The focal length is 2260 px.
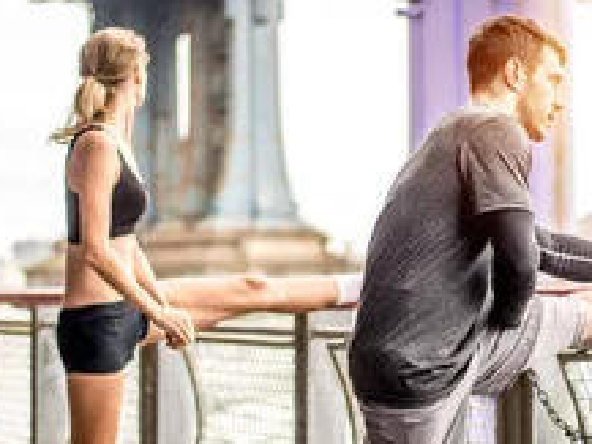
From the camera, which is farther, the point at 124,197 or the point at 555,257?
the point at 124,197

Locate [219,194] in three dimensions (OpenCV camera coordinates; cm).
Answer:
(-186, -66, 5573)

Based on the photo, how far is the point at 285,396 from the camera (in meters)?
7.68

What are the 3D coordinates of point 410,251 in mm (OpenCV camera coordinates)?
(209, 54, 4126)

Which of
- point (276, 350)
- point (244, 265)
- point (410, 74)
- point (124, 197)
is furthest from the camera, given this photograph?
point (244, 265)

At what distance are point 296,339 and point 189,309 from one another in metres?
1.23

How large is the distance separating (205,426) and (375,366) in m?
4.09

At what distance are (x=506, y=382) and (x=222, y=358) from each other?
383 centimetres

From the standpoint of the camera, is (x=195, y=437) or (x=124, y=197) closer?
(x=124, y=197)

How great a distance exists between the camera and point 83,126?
5.38 metres

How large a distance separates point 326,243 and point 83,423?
5068 centimetres

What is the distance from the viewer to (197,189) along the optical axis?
5774 centimetres

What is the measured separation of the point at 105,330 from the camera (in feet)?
17.6

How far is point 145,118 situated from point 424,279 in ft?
186

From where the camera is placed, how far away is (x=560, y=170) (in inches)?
369

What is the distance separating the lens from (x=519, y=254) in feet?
13.1

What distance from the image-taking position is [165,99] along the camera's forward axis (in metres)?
60.2

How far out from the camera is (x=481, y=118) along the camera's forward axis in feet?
13.2

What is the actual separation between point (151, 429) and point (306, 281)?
2.19 m

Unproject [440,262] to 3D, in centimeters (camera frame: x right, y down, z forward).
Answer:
(26, 7, 412)

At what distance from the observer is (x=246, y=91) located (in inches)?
2189

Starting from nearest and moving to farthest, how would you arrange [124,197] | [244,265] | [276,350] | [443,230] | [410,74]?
[443,230], [124,197], [276,350], [410,74], [244,265]
